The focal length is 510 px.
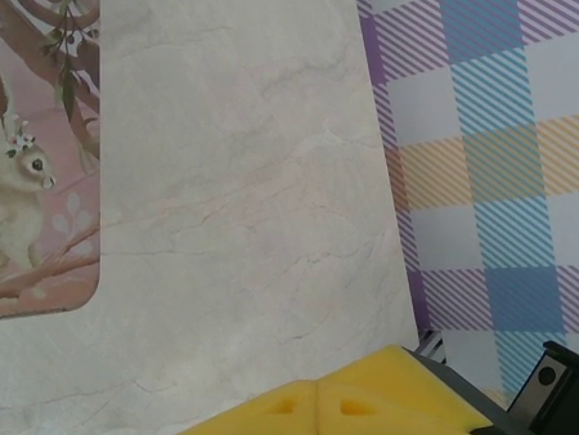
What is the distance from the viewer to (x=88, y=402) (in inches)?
11.78

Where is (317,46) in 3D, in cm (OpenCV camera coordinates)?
(2.9, -17.5, 51.8)

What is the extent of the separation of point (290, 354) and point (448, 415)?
0.360m

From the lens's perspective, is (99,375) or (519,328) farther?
(519,328)

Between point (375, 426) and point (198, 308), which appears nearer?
point (375, 426)

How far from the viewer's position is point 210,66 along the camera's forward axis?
399 mm

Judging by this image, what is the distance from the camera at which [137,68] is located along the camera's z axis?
0.345m

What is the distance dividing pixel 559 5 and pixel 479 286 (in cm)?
34.8

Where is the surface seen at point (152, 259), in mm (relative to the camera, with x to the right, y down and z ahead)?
(-91, 28, 342)

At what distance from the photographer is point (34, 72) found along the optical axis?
0.203m

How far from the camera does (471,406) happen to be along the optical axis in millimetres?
99

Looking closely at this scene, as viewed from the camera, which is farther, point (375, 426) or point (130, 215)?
point (130, 215)

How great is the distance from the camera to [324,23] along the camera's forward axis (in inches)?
21.07

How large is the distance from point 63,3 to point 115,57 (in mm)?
119

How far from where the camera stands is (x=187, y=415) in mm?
353

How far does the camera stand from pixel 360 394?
82 millimetres

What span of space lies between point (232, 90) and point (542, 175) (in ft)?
1.267

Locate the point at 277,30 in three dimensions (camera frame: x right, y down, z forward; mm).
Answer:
(-11, -174, 469)

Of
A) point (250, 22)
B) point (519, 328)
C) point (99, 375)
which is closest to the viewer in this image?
point (99, 375)

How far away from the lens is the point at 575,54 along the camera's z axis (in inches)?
20.90

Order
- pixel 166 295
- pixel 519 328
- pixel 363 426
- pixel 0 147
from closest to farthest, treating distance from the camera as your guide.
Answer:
pixel 363 426 < pixel 0 147 < pixel 166 295 < pixel 519 328

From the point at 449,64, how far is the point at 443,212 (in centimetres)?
18.9

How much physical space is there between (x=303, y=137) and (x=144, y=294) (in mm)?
226
